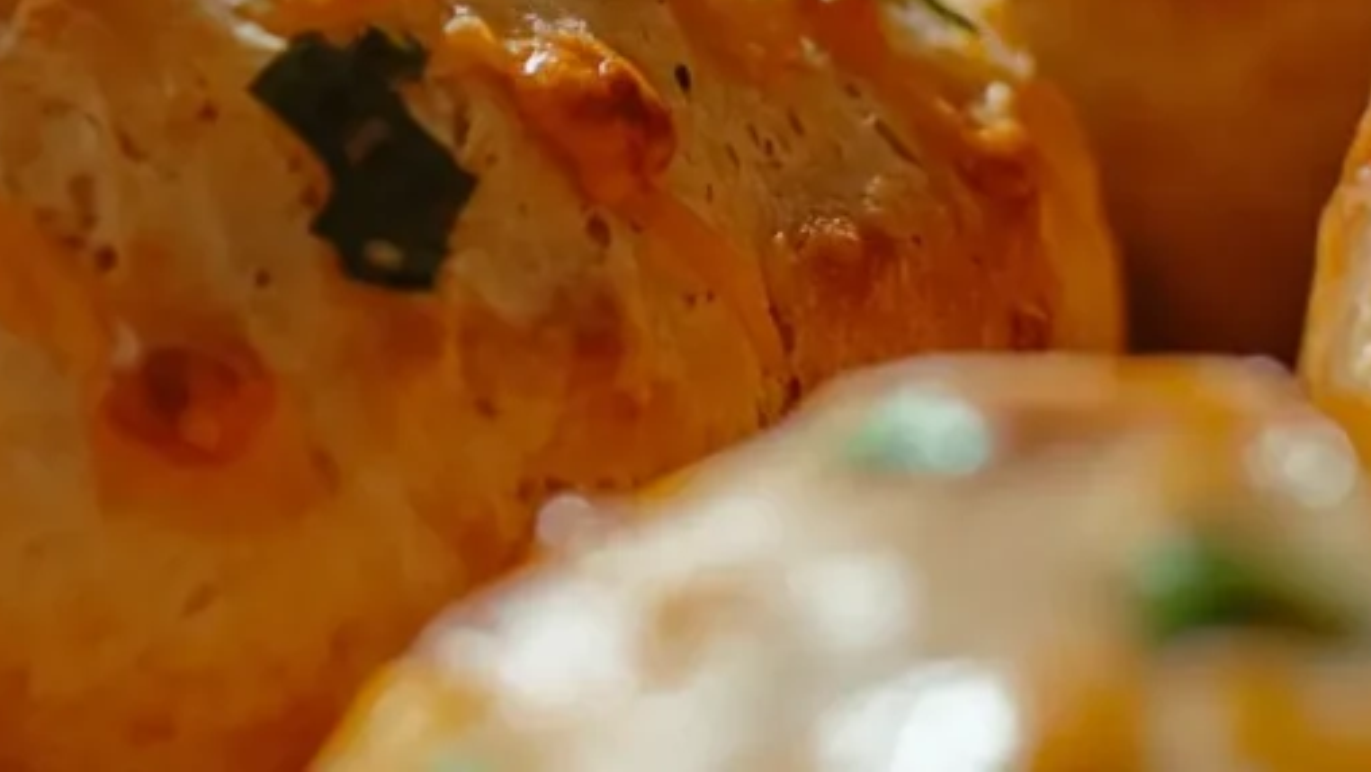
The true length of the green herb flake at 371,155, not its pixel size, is 1cm.
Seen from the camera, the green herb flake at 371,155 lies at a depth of 18cm.
